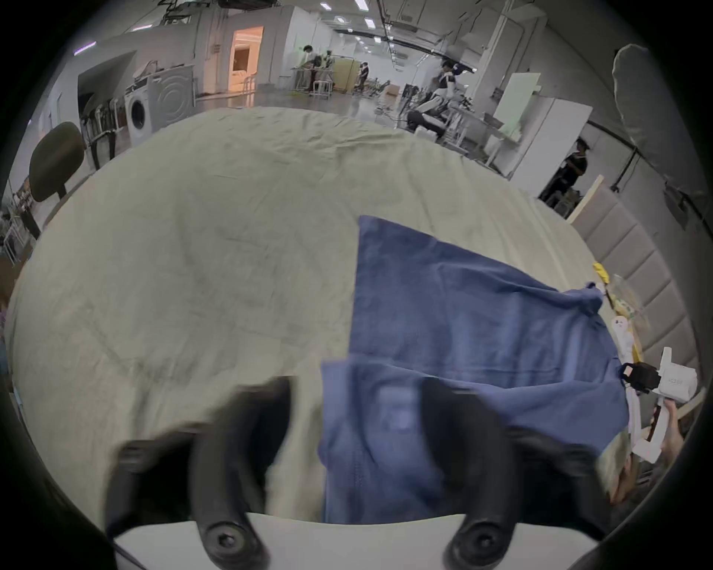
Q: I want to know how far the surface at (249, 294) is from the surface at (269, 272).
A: 26mm
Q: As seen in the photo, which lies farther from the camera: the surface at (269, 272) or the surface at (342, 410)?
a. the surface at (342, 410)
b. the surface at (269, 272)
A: b
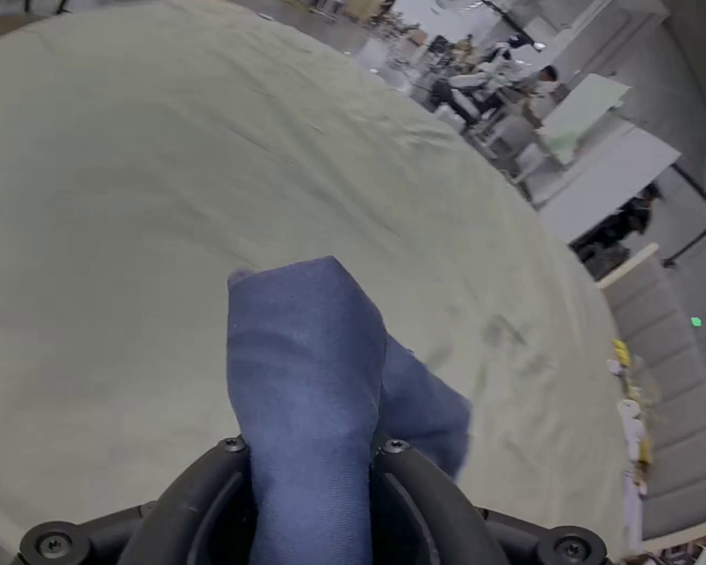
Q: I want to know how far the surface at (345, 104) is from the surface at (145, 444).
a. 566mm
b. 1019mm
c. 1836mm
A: a
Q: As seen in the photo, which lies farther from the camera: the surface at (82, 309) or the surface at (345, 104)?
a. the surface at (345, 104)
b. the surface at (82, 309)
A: a
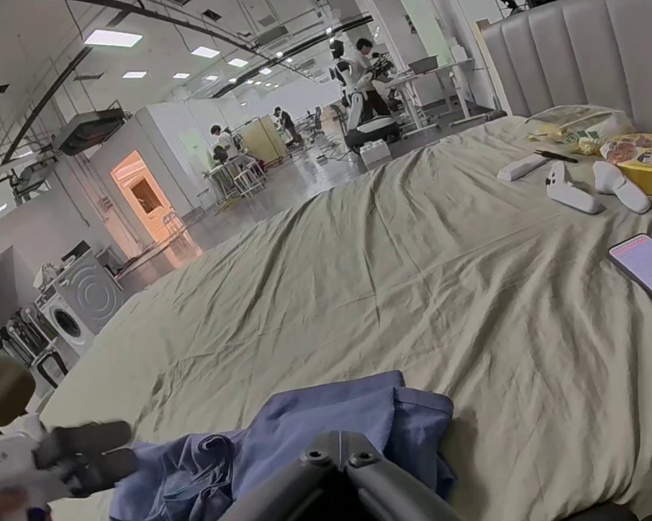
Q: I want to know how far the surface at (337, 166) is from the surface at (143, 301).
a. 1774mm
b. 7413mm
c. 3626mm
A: c
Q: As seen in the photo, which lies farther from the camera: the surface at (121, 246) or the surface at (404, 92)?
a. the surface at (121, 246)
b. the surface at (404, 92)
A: a
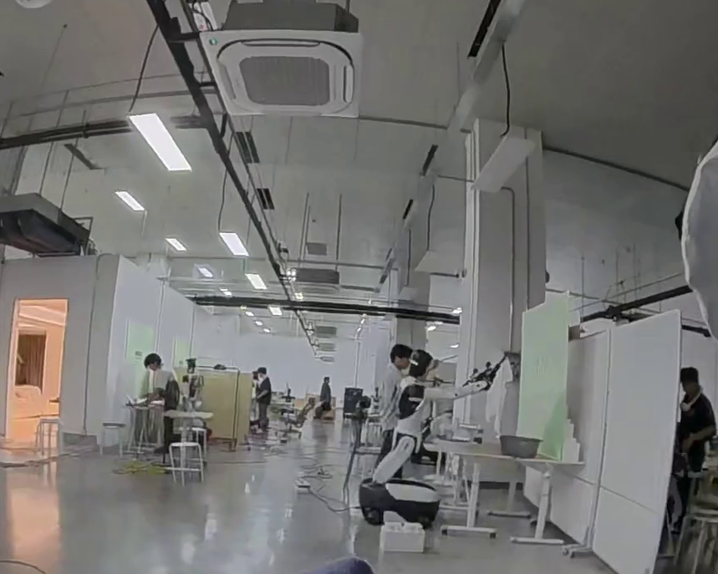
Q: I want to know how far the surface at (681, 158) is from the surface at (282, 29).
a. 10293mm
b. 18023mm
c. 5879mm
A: c
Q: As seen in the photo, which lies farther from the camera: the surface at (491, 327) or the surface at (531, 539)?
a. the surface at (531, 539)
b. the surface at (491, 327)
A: b
